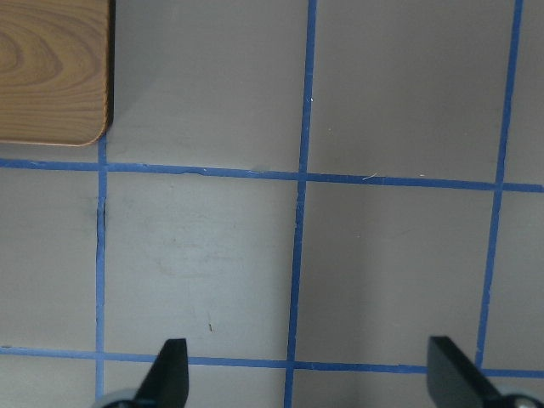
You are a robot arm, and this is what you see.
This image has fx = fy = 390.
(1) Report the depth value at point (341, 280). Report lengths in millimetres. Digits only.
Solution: 490
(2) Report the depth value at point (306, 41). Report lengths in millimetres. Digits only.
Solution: 462
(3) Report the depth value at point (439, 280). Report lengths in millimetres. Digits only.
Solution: 491
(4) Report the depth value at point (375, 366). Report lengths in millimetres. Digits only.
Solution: 501
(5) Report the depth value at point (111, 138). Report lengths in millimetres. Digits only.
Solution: 470
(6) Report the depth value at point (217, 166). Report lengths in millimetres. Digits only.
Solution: 474
